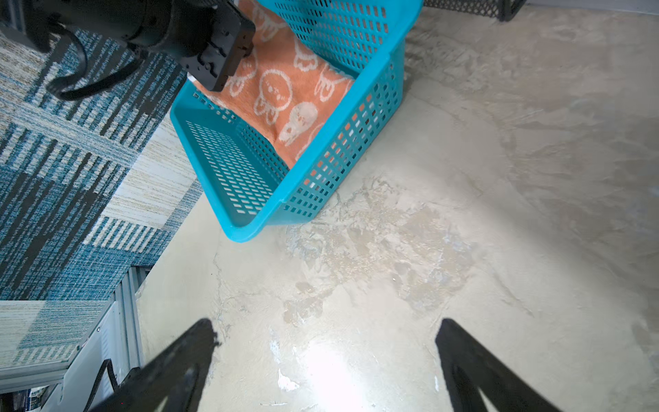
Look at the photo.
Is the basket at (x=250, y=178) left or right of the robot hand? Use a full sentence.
To line up with the basket at (x=250, y=178), the gripper must shift left.
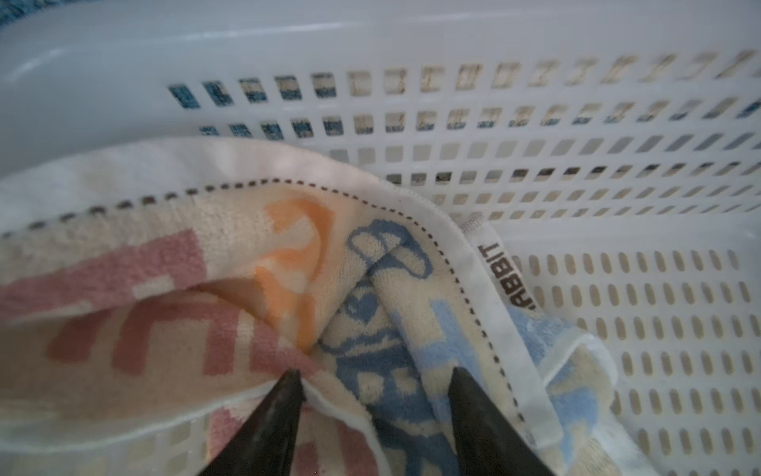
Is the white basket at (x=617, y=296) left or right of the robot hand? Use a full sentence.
To line up with the white basket at (x=617, y=296), the gripper must shift right.
